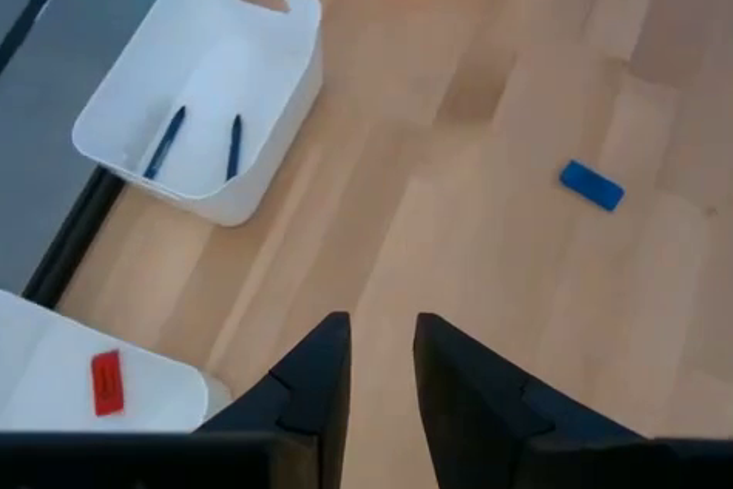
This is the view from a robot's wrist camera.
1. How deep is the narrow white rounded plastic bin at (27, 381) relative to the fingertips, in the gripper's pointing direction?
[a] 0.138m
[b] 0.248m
b
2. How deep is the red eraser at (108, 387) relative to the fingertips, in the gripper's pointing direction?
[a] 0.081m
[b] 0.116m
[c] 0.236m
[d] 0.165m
c
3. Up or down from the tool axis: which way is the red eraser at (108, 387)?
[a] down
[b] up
a
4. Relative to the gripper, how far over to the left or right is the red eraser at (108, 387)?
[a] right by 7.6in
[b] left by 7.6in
b
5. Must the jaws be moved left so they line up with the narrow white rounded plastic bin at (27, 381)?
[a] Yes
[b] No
a
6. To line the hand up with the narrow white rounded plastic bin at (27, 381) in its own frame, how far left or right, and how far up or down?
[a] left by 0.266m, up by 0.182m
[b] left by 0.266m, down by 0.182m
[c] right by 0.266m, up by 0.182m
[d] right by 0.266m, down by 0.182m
b
